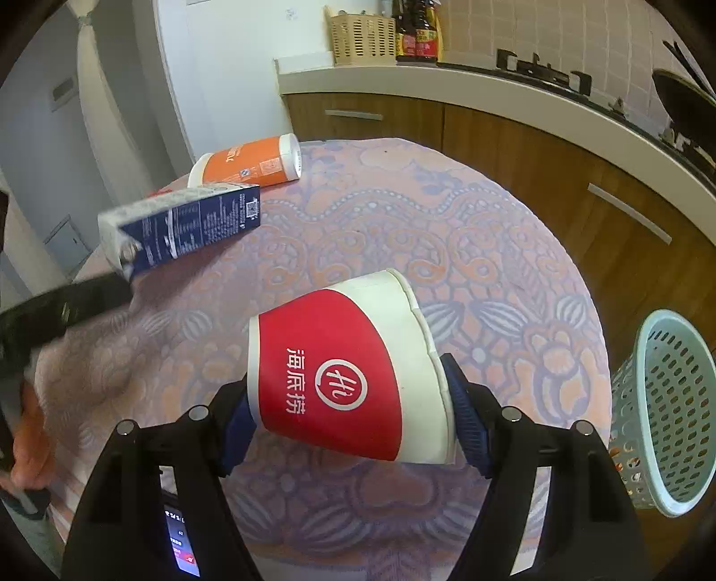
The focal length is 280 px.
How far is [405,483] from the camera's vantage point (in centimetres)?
10.0

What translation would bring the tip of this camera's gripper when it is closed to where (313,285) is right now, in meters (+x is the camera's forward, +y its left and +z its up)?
(0.051, 0.029, 0.040)

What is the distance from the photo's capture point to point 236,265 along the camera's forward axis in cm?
20.1

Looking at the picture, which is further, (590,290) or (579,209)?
(590,290)

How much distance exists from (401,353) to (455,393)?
0.027 m

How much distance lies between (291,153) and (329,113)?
314mm

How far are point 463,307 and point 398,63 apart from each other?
0.784m

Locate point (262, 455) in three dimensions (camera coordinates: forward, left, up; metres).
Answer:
(0.112, 0.046, -0.081)

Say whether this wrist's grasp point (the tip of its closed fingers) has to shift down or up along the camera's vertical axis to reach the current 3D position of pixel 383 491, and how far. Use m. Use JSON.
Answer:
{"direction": "down", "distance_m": 0.053}

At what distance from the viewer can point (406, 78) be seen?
316 mm

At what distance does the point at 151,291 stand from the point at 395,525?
0.249m

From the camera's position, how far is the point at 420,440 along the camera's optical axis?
3.50 inches

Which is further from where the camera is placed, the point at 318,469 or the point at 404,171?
the point at 404,171

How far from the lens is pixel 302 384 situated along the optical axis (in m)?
0.093

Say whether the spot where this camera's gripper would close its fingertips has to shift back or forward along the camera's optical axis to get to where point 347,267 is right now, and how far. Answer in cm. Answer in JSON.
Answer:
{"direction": "forward", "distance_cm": 5.9}

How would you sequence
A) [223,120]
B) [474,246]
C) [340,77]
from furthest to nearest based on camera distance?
[223,120]
[340,77]
[474,246]

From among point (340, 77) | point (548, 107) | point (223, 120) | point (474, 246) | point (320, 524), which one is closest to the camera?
point (320, 524)

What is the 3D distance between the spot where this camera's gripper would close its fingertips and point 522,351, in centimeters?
9.3

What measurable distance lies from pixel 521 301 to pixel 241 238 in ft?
0.732

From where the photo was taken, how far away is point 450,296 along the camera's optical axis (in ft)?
0.534

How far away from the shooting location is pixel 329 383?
0.311ft

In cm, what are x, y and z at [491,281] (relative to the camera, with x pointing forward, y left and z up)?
(16.7, -8.9, 0.6)

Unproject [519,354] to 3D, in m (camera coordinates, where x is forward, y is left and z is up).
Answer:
(0.132, -0.091, -0.036)

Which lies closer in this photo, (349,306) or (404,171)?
(349,306)

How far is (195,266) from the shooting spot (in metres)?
0.208

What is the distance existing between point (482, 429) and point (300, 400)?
6.1 cm

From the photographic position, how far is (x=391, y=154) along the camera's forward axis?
300 millimetres
